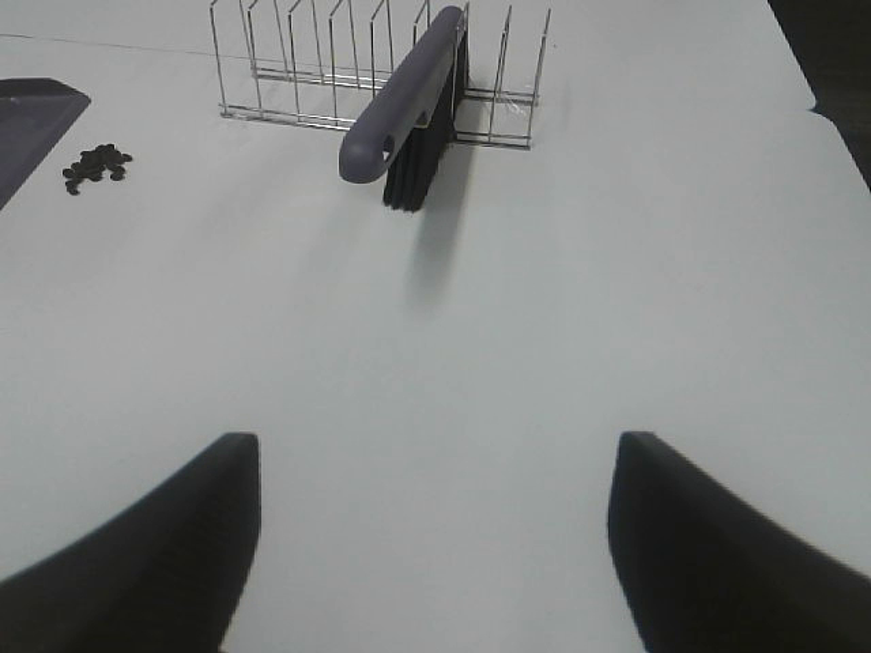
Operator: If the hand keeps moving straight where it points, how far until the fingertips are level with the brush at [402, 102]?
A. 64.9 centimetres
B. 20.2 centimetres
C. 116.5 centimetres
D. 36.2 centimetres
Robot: D
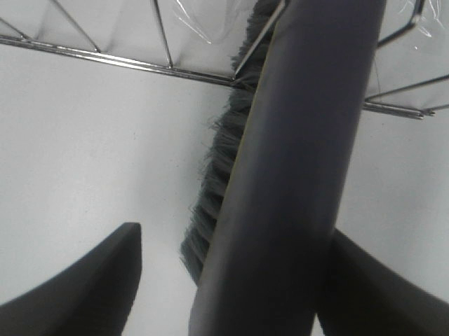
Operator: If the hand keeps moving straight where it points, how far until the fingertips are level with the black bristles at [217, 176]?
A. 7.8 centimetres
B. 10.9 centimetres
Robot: A
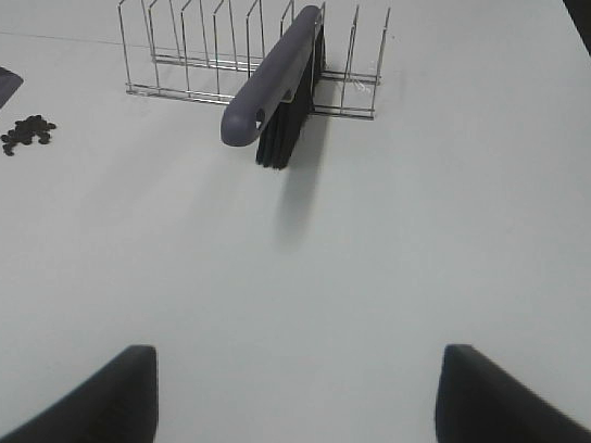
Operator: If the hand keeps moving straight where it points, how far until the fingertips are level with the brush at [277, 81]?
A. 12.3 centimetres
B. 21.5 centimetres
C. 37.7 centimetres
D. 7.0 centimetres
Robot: C
